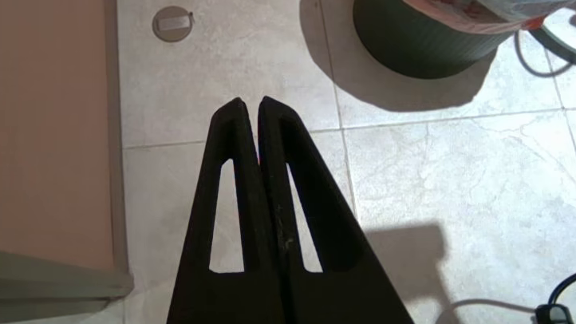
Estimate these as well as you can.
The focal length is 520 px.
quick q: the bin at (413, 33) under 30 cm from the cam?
no
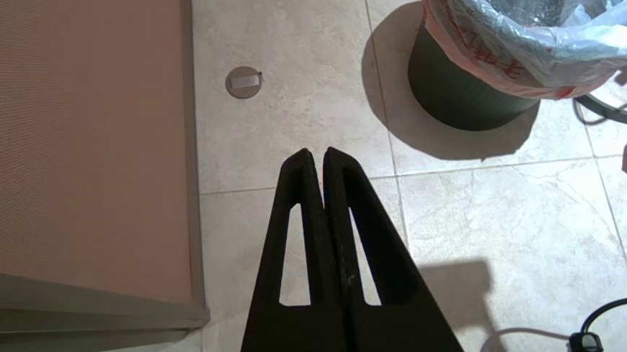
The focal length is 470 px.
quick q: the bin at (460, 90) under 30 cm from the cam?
no
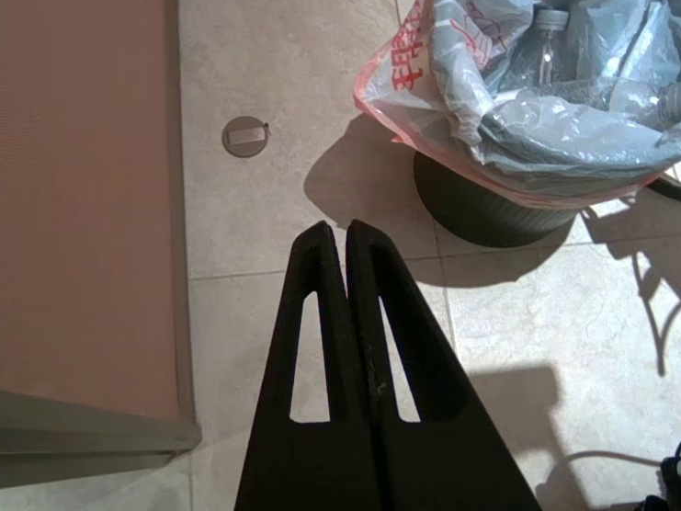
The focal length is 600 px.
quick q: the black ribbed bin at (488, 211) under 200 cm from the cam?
yes
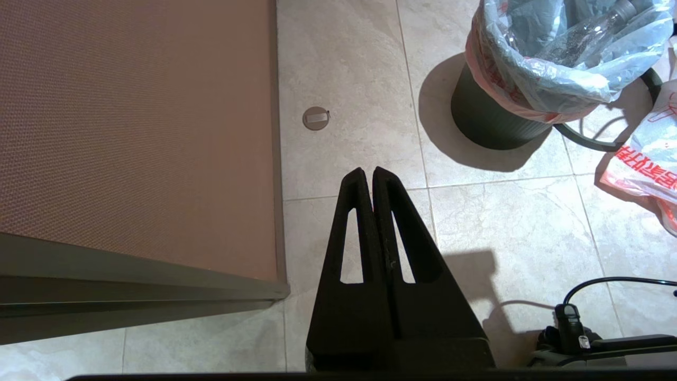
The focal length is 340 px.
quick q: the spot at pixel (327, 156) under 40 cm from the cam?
no
